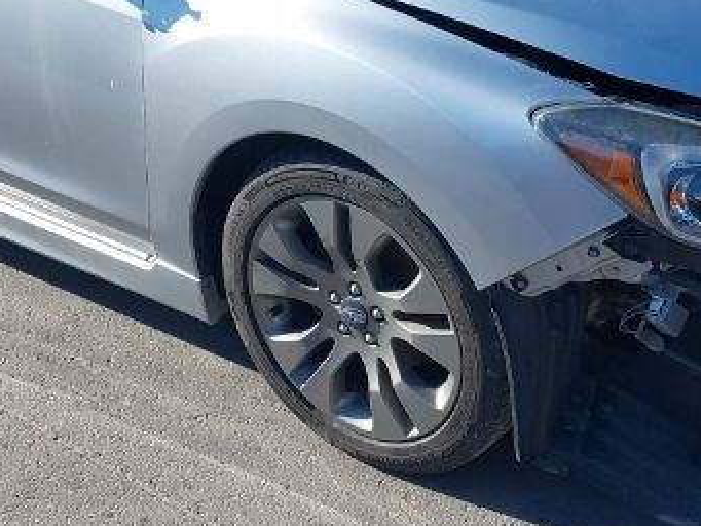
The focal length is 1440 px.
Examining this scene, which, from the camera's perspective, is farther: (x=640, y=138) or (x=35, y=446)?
(x=35, y=446)

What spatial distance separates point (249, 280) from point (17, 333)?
3.13ft

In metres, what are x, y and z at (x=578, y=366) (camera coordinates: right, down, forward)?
(0.49, 0.22, 3.13)

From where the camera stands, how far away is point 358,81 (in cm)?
287

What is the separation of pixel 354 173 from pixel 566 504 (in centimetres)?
88

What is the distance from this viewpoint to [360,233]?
305 centimetres

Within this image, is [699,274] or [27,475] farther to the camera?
[27,475]

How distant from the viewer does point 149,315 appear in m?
4.02

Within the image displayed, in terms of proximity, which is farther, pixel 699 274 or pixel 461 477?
pixel 461 477

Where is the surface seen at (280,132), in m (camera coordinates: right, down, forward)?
(-0.15, -0.28, 3.06)

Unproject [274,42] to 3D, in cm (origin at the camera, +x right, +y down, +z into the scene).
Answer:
(-16, -46, 299)

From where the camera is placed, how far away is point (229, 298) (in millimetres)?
3431

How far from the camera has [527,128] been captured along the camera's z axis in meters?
2.73

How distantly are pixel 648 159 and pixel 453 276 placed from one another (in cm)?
48

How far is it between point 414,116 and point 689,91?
1.72 ft

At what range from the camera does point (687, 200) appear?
2665 millimetres

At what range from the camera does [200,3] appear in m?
3.11

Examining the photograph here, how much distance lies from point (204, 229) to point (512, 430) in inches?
33.9

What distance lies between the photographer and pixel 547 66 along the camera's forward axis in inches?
109

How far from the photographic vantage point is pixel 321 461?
3.43 metres

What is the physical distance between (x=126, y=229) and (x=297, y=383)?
0.58 m
